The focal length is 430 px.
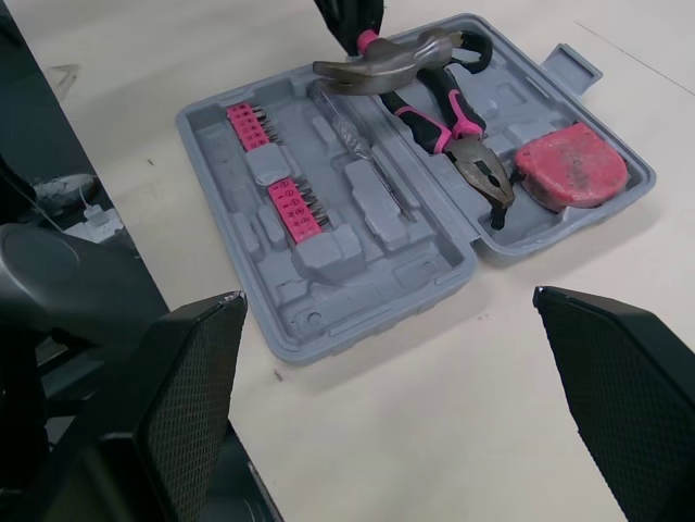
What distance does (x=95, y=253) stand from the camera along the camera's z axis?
376 mm

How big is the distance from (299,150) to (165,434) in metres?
0.25

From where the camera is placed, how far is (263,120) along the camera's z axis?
0.985 ft

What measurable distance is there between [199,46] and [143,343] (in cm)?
37.6

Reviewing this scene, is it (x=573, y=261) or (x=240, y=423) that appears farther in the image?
(x=573, y=261)

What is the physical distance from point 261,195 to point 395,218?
8.5cm

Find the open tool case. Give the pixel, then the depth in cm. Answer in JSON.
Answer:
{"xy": [327, 273], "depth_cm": 23.9}

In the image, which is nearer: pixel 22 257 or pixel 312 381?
pixel 312 381

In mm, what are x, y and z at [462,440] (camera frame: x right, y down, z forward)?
(56, 87, 209)

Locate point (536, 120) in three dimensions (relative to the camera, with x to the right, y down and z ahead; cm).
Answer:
(13.0, -9.9, 29.3)

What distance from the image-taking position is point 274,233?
0.25 meters

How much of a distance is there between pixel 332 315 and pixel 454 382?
0.07 metres

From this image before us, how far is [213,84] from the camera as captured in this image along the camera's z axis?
0.34 metres

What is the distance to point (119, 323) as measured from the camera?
15.06 inches

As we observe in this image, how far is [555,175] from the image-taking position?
256 millimetres

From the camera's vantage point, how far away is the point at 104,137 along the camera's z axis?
0.32 meters

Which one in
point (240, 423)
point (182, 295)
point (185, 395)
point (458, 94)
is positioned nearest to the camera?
point (185, 395)

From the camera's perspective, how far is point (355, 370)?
0.23 metres
